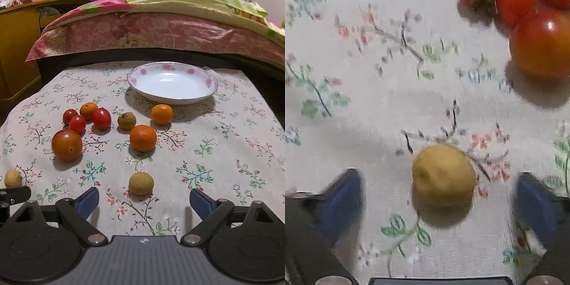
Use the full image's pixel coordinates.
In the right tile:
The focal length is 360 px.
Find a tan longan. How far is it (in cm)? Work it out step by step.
Position in the image: (443, 176)
Edges: (412, 179), (477, 179)
Apparent size = 477 - 412 = 65 px
True size ≈ 2.8 cm
Depth = focal length * true size / apparent size = 360 * 2.8 / 65 = 15.5 cm
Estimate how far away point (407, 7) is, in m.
0.24
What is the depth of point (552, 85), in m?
0.20
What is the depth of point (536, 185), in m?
0.12
